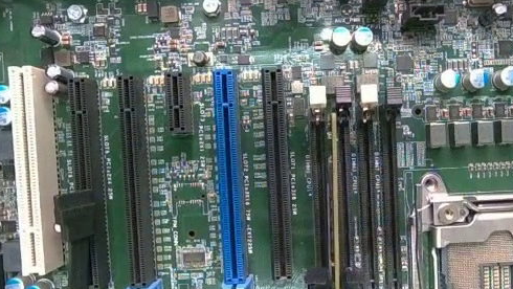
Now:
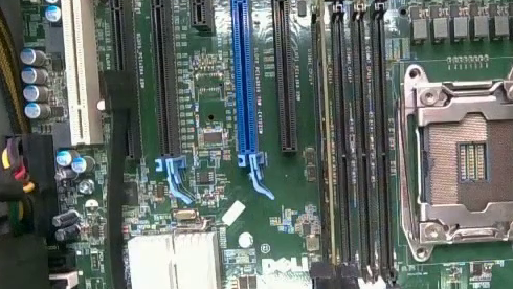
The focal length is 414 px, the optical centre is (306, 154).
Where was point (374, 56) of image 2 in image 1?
[384, 164]
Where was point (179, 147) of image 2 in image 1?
[154, 268]
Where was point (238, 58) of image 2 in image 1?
[223, 168]
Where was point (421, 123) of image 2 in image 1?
[439, 244]
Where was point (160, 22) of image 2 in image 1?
[131, 128]
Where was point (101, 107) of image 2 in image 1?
[58, 230]
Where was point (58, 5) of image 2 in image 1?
[8, 107]
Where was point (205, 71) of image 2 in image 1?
[185, 180]
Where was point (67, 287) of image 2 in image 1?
out of view
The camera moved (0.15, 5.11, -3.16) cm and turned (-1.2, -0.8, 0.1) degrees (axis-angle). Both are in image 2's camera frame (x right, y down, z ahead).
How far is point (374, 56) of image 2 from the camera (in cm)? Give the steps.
Same point in image 1: (384, 164)
Lens distortion: small
Corrected for the turn = (384, 164) rotated by (1.2, 0.8, -0.1) degrees = (390, 155)
Shift in y = 155 - 56 = 99 px
Pixels from centre = 155 - 154 = 1 px
Depth = (focal length * move down - pixels from centre * move ahead) / shift = (414 * 5.11 - 1 * (-3.16)) / 99 = (2115.54 - (-3.16)) / 99 = 2118.7 / 99 = 21.4 cm
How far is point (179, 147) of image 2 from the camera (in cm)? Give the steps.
Same point in image 1: (154, 268)
Lens distortion: small
Corrected for the turn = (154, 268) rotated by (1.2, 0.8, -0.1) degrees = (162, 258)
Shift in y = 258 - 147 = 111 px
Pixels from centre = 258 - 154 = 104 px
Depth = (focal length * move down - pixels from centre * move ahead) / shift = (414 * 5.11 - 104 * (-3.16)) / 111 = (2115.54 - (-328.64)) / 111 = 2444.18 / 111 = 22.0 cm
